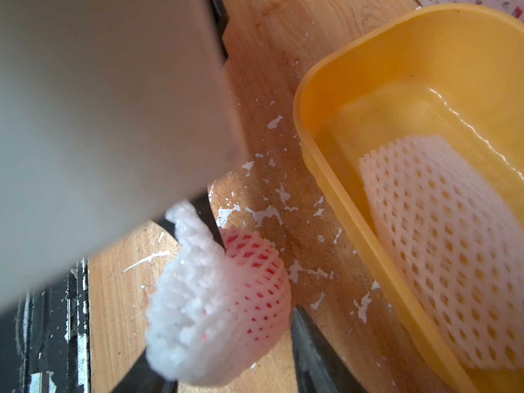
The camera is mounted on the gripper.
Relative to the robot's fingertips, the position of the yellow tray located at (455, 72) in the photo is higher.
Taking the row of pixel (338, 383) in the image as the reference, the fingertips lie above it.
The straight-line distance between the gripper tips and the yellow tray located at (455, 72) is 25 cm.
